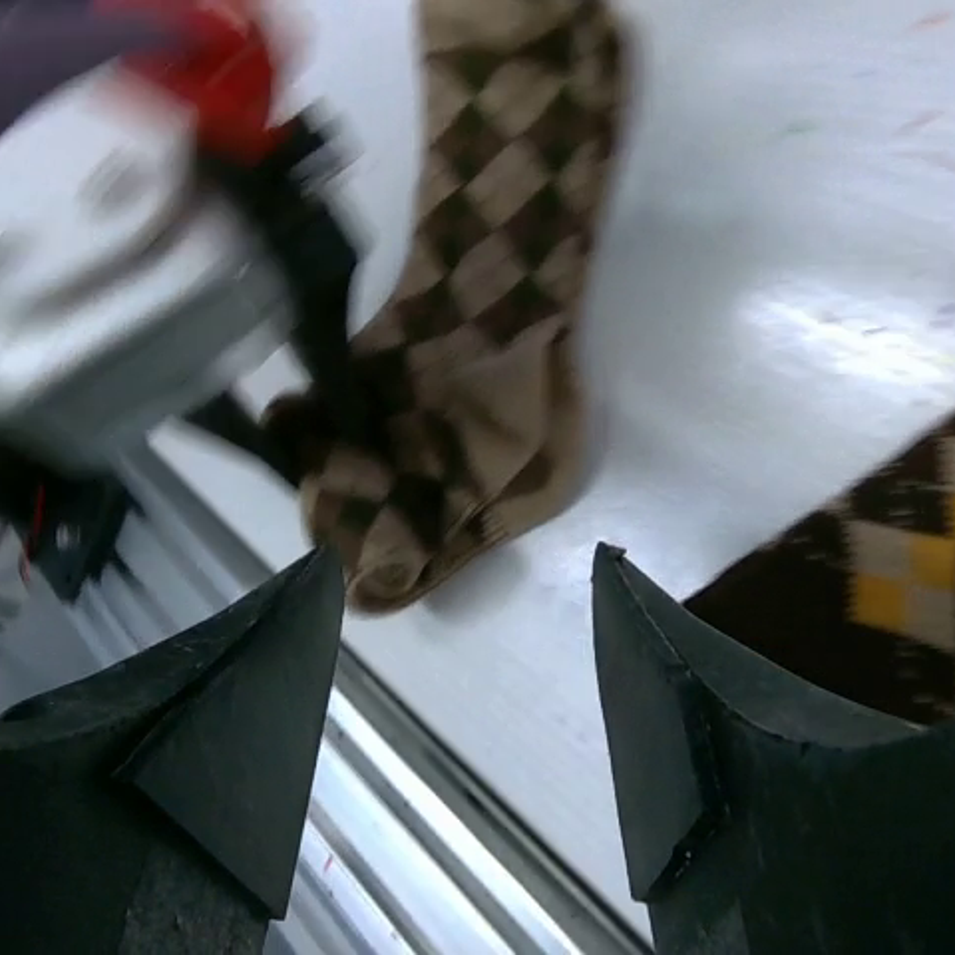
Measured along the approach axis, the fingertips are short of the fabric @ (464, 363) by 4.1 inches.
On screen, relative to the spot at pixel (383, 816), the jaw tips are higher.
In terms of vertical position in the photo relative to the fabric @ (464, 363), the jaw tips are further down.
